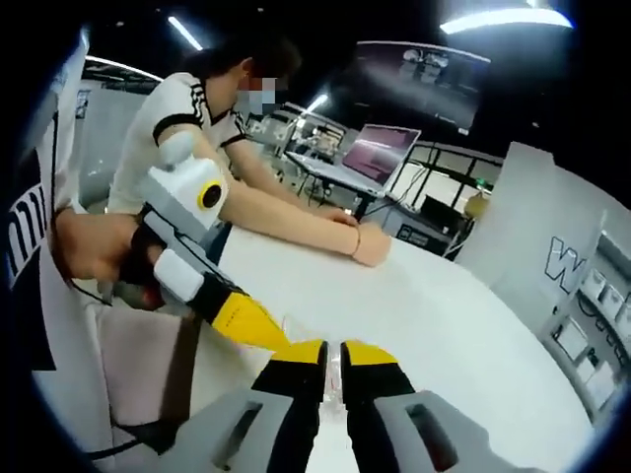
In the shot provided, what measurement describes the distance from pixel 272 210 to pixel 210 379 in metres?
0.27

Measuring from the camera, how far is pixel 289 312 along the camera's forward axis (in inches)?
8.57

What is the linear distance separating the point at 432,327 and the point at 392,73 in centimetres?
80.0

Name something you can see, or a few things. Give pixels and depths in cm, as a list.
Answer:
- forearm (286,212): 33.6 cm
- laptop (380,153): 65.1 cm

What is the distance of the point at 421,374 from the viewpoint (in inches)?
7.83

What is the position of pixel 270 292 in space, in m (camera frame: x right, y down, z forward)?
(-0.066, 0.055, 0.234)

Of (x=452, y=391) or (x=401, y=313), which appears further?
(x=401, y=313)

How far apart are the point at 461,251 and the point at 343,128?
154.11 inches

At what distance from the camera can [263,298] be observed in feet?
0.72

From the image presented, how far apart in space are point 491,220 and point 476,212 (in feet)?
0.95

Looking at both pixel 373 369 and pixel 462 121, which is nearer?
pixel 373 369

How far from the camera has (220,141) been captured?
47.9 centimetres

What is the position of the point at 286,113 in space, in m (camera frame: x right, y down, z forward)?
(-0.998, -3.228, 4.320)

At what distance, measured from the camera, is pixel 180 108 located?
231 mm

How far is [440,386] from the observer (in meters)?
0.19

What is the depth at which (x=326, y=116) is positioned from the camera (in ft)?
14.45

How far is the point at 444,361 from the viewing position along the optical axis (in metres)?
0.24

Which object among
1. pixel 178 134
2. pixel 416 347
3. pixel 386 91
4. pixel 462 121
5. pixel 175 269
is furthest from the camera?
pixel 386 91
